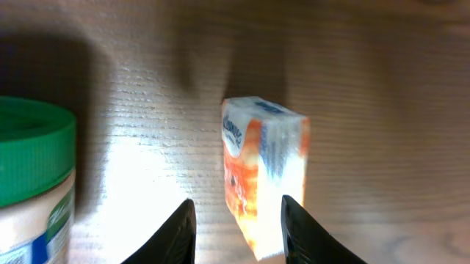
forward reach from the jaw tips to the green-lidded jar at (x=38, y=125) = 0.018 m
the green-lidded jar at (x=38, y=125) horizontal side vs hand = Left
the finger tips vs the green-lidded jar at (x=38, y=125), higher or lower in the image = Lower
